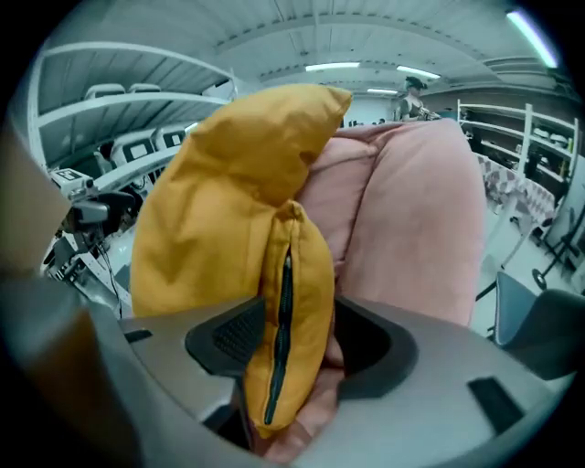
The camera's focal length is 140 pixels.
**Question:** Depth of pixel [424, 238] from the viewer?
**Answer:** It's about 3.7 inches away.

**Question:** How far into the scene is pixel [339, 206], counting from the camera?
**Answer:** 8.2 inches from the camera.

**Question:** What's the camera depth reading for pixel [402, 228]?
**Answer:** Depth: 4.4 inches.

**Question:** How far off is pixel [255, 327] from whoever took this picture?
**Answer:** I'd estimate 3.1 inches.

